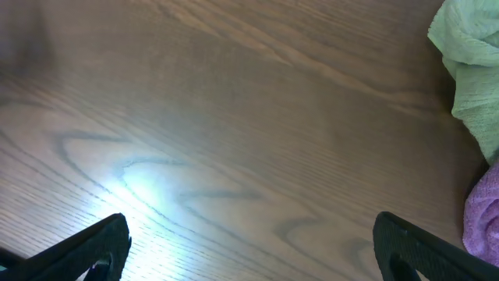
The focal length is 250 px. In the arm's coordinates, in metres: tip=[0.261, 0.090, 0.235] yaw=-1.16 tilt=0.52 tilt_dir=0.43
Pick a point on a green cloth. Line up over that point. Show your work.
Green cloth: at (463, 34)
Going straight down, the gripper lands at: (249, 181)
Offset right in the image: about 0.255 m
Offset up in the image: about 0.180 m
Image right, in the arm's axes = (cos(yaw), sin(yaw)) = (cos(-1.16), sin(-1.16)) = (0.399, -0.917)
Image up, in the arm's axes = (-sin(yaw), cos(yaw)) = (0.917, 0.399)
Move = offset right * image right + offset up * image up = 0.255 * (0.399, -0.917) + 0.180 * (0.917, 0.399) = (0.267, -0.162) m
Target = tip + move = (0.261, 0.090) + (0.267, -0.162) = (0.528, -0.072) m
Distance to move = sqrt(0.267^2 + (-0.162)^2) = 0.312 m
Lined up already (within 0.02 m)? 0.312 >= 0.02, so no
